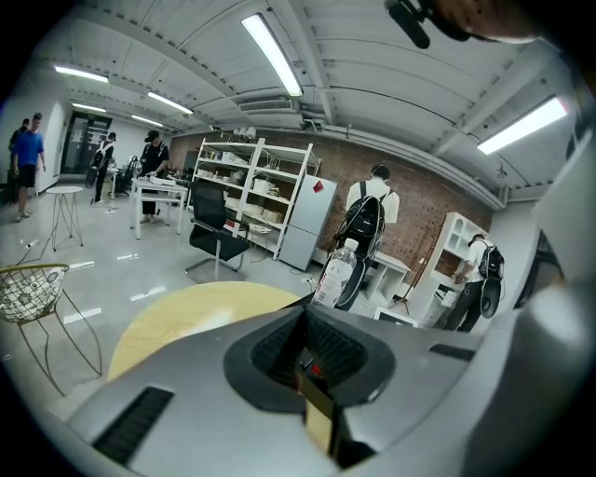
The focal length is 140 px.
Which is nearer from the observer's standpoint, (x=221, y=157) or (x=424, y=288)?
(x=424, y=288)

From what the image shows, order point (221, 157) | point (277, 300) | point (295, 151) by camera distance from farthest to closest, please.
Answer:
point (221, 157)
point (295, 151)
point (277, 300)

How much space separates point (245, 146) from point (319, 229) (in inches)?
86.90

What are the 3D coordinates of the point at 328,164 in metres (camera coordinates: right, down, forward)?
(0.553, -1.419, 2.536)

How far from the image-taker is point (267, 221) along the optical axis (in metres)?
2.311

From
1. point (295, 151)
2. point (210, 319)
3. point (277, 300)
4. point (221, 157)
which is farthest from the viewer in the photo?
point (221, 157)

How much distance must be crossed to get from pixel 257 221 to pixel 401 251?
278.6cm

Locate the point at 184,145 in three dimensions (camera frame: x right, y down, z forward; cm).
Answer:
(-430.3, -342.7, 383.6)

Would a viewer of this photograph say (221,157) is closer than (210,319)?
No

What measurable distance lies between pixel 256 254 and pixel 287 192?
140.0cm

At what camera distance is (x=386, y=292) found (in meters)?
2.188

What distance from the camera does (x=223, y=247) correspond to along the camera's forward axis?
1.285 meters

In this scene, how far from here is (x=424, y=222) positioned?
6.789ft

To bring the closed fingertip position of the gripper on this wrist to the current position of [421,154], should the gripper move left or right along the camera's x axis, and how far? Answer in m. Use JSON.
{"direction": "right", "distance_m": 1.896}

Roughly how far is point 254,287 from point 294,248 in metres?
1.786

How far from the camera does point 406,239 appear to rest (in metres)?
2.224

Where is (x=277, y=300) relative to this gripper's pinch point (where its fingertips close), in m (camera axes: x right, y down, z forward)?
(-0.090, 0.175, 0.369)

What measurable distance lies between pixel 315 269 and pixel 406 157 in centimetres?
259.3

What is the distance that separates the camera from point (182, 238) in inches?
75.11

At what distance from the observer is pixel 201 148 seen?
111.68 inches

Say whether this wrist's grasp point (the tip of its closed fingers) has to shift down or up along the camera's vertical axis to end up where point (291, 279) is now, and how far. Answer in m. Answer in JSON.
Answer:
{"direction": "down", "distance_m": 0.564}

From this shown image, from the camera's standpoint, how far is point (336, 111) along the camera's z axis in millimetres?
1994

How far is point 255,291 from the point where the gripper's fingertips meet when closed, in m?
0.442

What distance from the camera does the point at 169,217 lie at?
2.403 m

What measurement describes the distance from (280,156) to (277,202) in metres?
0.944

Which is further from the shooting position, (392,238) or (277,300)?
(392,238)

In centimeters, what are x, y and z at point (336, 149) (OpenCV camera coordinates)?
(71.7, -171.2, 244.3)
